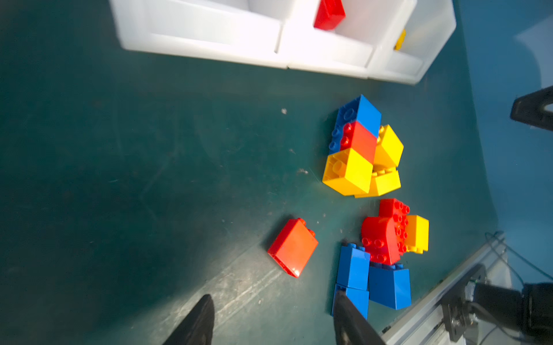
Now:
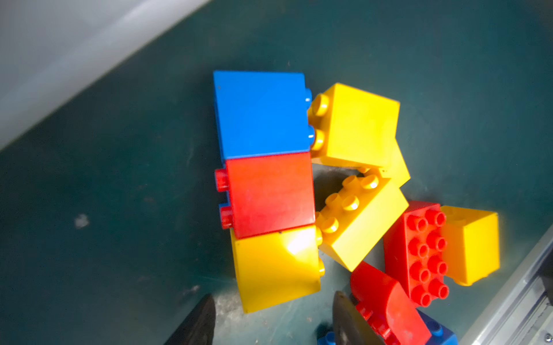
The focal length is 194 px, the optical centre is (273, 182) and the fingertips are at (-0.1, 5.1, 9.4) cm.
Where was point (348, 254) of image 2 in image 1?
[379, 187]
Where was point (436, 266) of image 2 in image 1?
[403, 233]
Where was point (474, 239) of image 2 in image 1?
[420, 225]
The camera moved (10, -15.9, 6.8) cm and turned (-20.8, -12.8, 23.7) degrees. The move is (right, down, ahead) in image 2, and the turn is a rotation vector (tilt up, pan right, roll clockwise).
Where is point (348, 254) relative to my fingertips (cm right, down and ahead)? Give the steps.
In image 1: (379, 187)
Lens distortion: small
With the camera's turn undone = (379, 187) rotated by (20.8, 12.8, -23.7) degrees = (434, 41)
Parallax in y = 41 − 254 = -213 px
Pixels from centre = 41 − 182 = -141 px
Depth = (focal length × move down − pixels from centre × move ahead) / parallax = (194 × (-15.9) − (-141) × 6.8) / (-213) = (-3084.6 − (-958.8)) / (-213) = -2125.8 / (-213) = 10.0 cm
Right of the camera ≈ 3.9 cm
Down from the camera ≈ 3.5 cm
From the fingertips = (right, down, depth) − fingertips = (3.9, 3.5, 10.0) − (-0.1, 5.1, 9.4) = (4.0, -1.6, 0.6) cm
Would closing now pinch that exact spot? maybe
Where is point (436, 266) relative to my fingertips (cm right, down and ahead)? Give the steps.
In image 1: (403, 233)
Lens distortion: small
With the camera's turn undone = (403, 233) rotated by (20.8, 12.8, -23.7) degrees = (479, 86)
Parallax in y = 86 − 266 = -180 px
Pixels from centre = 86 − 182 = -96 px
Depth = (focal length × move down − pixels from centre × move ahead) / parallax = (194 × (-15.9) − (-96) × 6.8) / (-180) = (-3084.6 − (-652.8)) / (-180) = -2431.8 / (-180) = 13.5 cm
Right of the camera ≈ 11.4 cm
Down from the camera ≈ 5.5 cm
From the fingertips = (right, down, depth) − fingertips = (11.4, 5.5, 13.5) − (-0.1, 5.1, 9.4) = (11.5, 0.4, 4.1) cm
Would closing now pinch that exact spot? no
